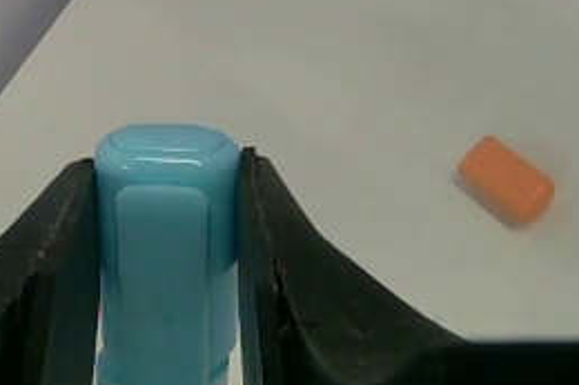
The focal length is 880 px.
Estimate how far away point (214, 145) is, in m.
0.139
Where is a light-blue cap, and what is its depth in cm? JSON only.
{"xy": [165, 179], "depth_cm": 13.3}
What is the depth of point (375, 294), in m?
0.090
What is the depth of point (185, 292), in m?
0.139
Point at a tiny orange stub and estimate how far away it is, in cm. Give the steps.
Pixel: (513, 190)
Endpoints: (466, 155), (541, 210)
Size in the image = √((541 - 466)² + (210 - 155)²) = 93 px
Real size ≈ 4.1 cm
Distance = focal length × real size / size in the image = 880 × 4.1 / 93 = 38.8 cm
